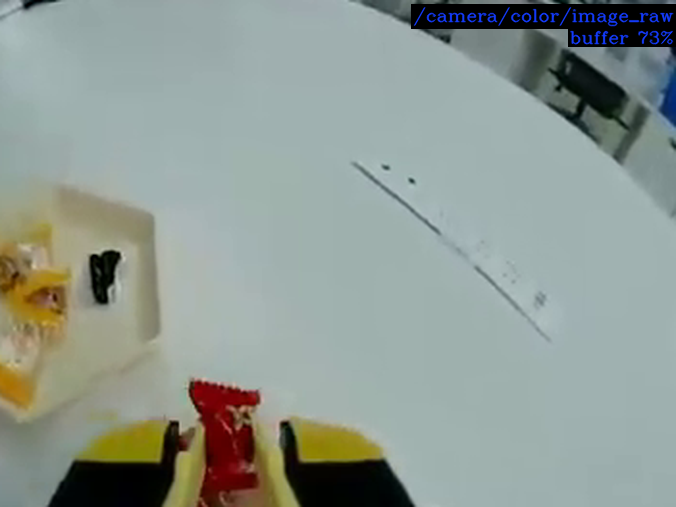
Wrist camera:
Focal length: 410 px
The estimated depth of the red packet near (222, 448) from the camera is 112 mm.
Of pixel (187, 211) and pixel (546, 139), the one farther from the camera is pixel (546, 139).
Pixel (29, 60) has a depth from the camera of 506 mm.
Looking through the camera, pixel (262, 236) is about 365 mm away.
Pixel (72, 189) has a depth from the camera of 303 mm.
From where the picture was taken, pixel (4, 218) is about 273 mm away.
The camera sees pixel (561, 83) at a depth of 2515 mm.
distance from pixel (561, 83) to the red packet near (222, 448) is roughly 3245 mm
